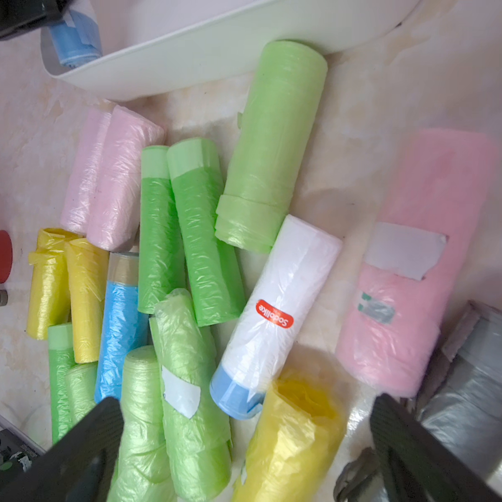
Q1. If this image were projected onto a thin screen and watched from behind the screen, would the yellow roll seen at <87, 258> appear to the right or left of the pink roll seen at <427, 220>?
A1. right

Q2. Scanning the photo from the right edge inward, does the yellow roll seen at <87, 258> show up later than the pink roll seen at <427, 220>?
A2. yes

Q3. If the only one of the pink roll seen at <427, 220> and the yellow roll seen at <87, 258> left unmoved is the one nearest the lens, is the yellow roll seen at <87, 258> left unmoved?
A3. no

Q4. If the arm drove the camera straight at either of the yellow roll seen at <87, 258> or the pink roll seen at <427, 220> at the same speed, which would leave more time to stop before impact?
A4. the yellow roll

